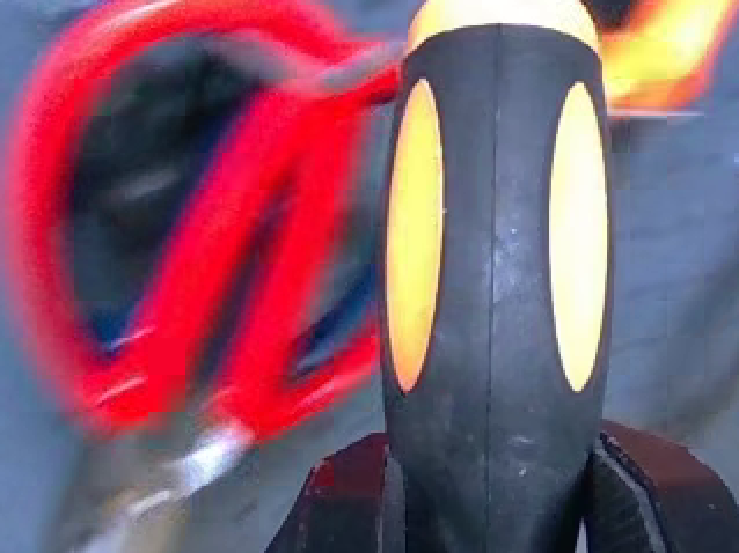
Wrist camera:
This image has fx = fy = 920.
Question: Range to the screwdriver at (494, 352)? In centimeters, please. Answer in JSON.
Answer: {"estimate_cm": 9.0}

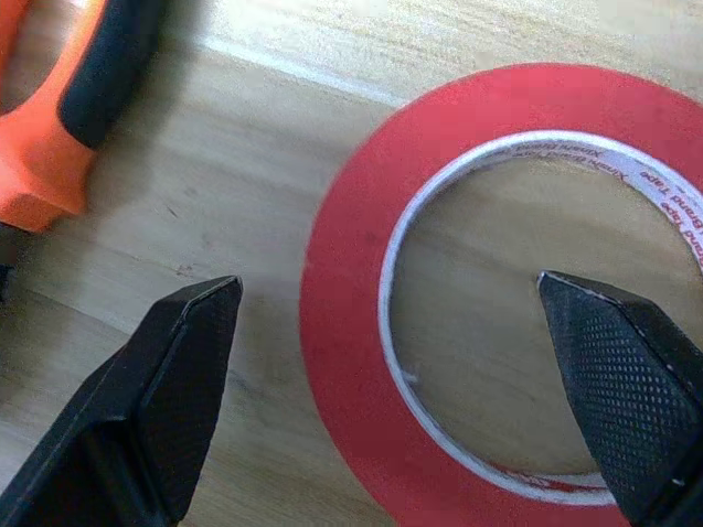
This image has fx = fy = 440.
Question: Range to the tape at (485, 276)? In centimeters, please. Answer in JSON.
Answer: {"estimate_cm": 10.6}

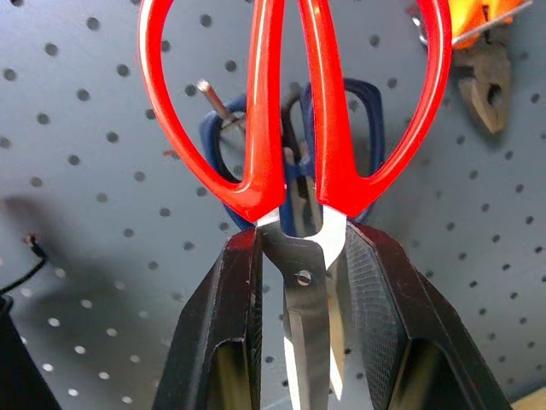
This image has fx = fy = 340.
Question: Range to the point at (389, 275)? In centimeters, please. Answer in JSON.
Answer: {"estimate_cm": 7.2}

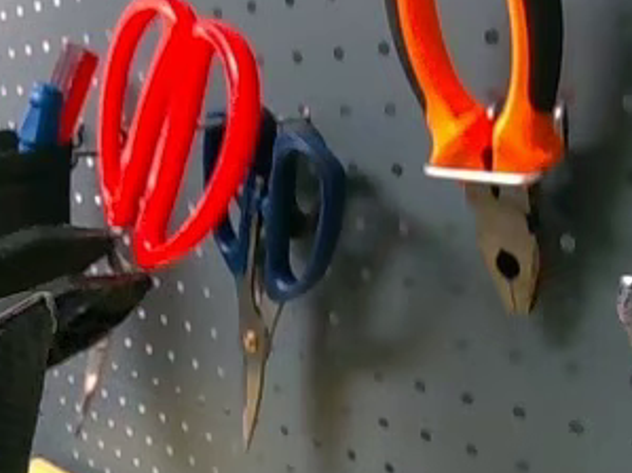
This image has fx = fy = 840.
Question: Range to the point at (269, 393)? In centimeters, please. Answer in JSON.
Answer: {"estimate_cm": 47.1}

